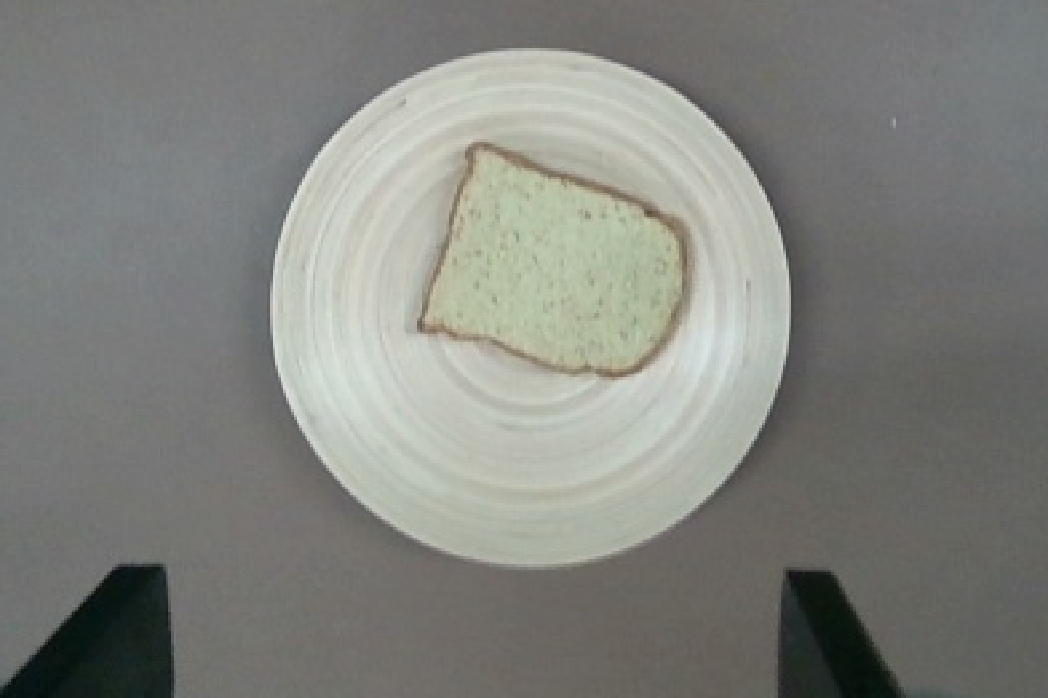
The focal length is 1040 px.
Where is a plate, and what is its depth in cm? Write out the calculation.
Pixel: (506, 461)
Edge pixels: (271, 308), (790, 308)
Size in the image = 790 - 271 = 519 px
Actual size ~ 30.6 cm
Depth = focal length * actual size / size in the image = 1040 * 30.6 / 519 = 61.3 cm
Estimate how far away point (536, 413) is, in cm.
63.1
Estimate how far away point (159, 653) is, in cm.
15.0
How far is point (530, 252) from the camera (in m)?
0.612
